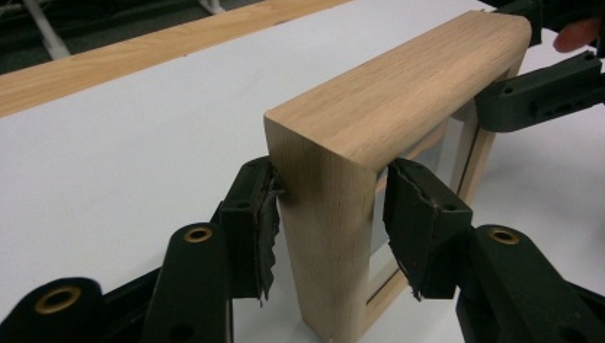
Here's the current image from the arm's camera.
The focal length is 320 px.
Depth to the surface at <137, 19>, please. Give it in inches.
Around 63.2 inches
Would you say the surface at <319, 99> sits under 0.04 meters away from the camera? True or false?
False
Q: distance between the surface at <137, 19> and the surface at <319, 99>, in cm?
Around 189.6 centimeters
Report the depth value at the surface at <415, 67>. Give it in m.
Around 0.097 meters
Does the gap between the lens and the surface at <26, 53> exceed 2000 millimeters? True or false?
False
